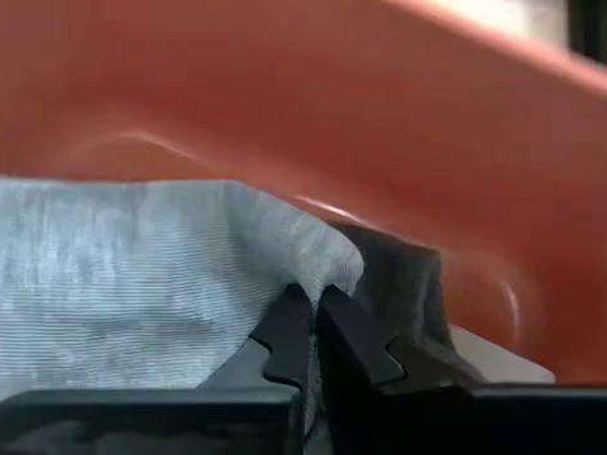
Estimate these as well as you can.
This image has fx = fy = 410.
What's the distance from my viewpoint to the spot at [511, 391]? 3.6 centimetres
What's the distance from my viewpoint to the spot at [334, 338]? 7.9 centimetres
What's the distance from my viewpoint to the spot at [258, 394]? 3.5 centimetres
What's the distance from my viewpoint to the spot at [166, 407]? 3.4 centimetres
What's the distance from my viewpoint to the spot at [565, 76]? 8.2 centimetres
